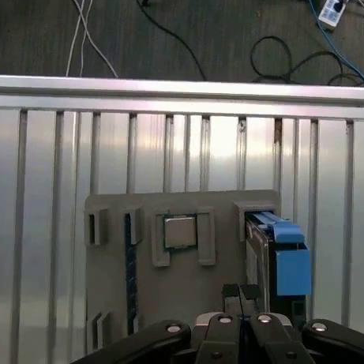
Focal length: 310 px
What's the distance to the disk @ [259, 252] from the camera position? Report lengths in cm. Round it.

About 22 cm.

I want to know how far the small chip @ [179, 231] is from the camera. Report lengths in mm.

About 322 mm.

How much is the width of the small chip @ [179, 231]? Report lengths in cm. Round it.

About 3 cm.

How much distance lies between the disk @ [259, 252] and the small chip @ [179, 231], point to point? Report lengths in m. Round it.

About 0.13 m.

